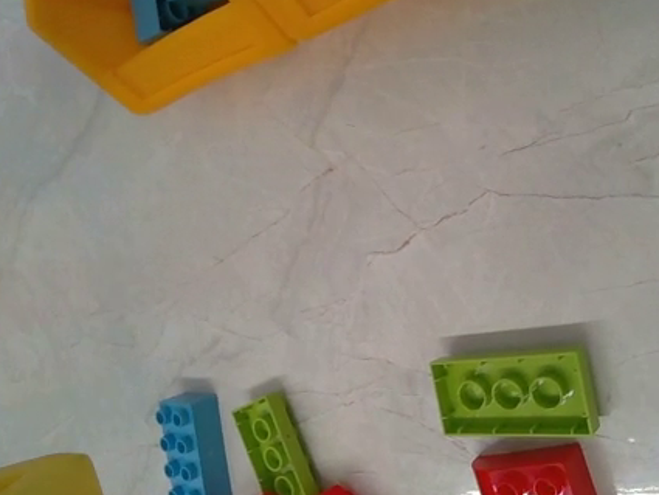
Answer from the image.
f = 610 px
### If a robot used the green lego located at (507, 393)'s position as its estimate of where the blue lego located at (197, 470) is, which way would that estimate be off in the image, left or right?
Right.

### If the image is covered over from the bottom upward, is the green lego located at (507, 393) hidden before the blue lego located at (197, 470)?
No.

